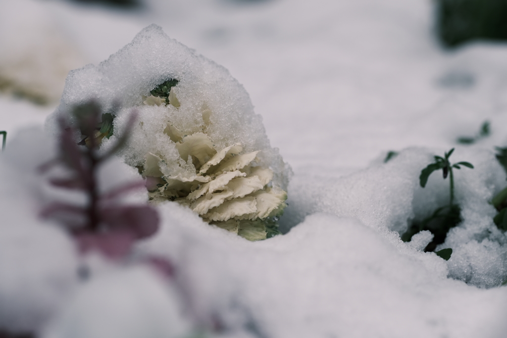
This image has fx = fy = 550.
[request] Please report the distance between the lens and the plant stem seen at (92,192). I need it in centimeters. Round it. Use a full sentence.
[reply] The scene depth at the plant stem seen at (92,192) is 31 centimeters.
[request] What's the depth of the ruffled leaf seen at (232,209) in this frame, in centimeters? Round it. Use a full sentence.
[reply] The distance between the lens and the ruffled leaf seen at (232,209) is 42 centimeters.
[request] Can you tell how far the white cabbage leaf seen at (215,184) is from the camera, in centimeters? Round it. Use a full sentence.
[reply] The white cabbage leaf seen at (215,184) has a depth from the camera of 41 centimeters.
